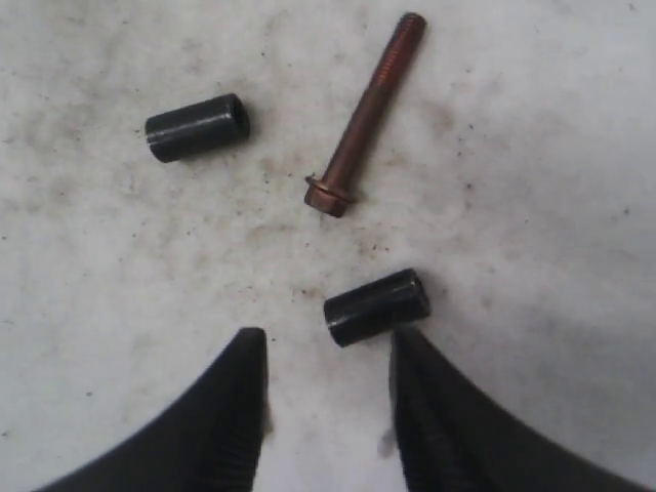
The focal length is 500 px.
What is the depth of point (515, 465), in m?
0.065
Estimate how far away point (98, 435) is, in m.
0.212
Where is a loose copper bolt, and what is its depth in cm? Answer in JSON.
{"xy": [363, 113], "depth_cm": 17.3}
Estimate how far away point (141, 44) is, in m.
0.199
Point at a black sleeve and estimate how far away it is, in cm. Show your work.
Location: (376, 304)
Endpoints: (327, 325), (425, 290)
Apparent size = sqrt((425 - 327)^2 + (325 - 290)^2) = 104 px
Physical size: about 3.6 cm
Depth = focal length * physical size / apparent size = 500 * 3.6 / 104 = 17.3 cm
